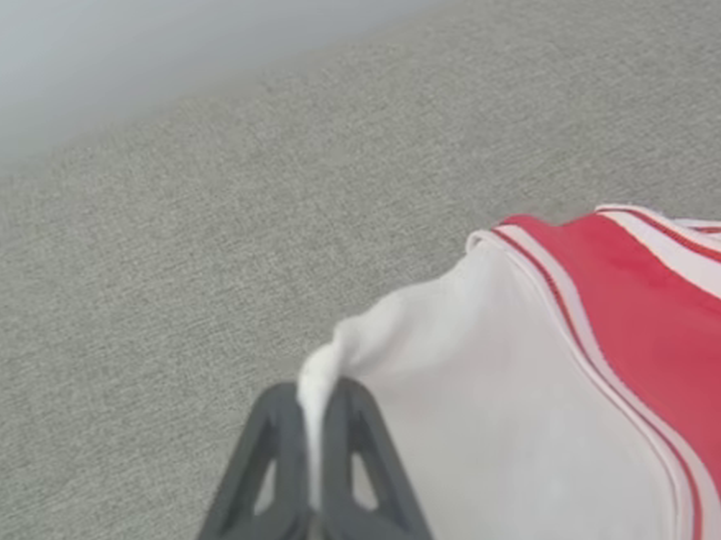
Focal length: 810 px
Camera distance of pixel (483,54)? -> 15.7 in
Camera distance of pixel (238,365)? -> 11.2 in
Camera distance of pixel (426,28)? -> 16.8 in
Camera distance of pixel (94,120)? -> 22.0 in
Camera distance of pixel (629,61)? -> 15.0 in
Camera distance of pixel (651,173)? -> 12.8 in
